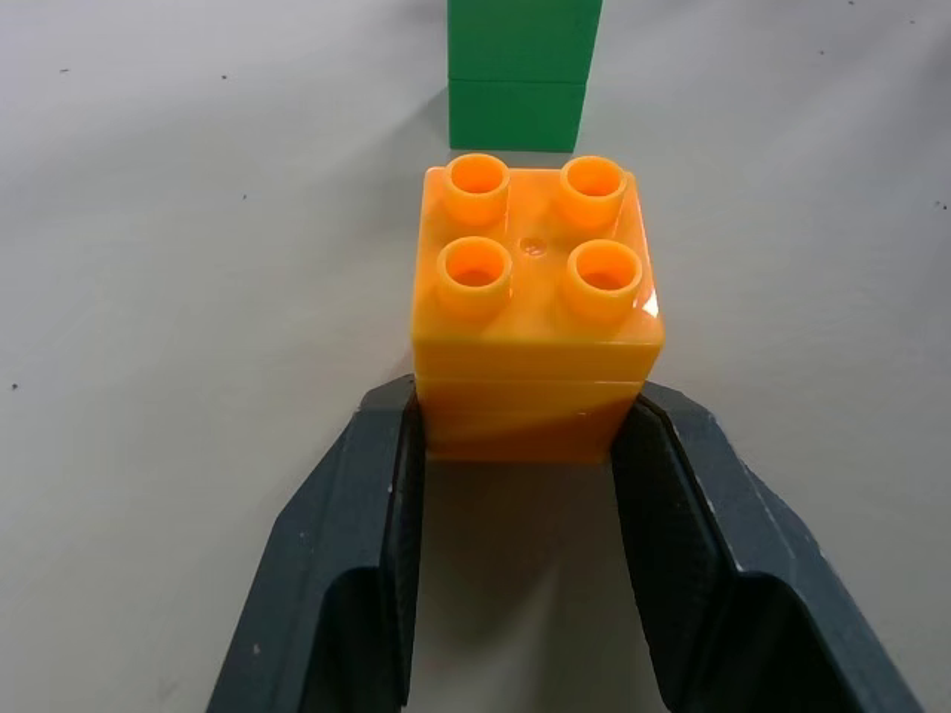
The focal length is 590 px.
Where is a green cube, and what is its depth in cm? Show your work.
Position in the image: (525, 60)
Endpoints: (448, 76), (587, 76)
Size in the image = 587 - 448 = 139 px
Actual size ~ 3.2 cm
Depth = focal length * actual size / size in the image = 590 * 3.2 / 139 = 13.6 cm
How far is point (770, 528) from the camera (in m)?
0.063
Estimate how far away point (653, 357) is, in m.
0.077
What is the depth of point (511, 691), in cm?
8.0
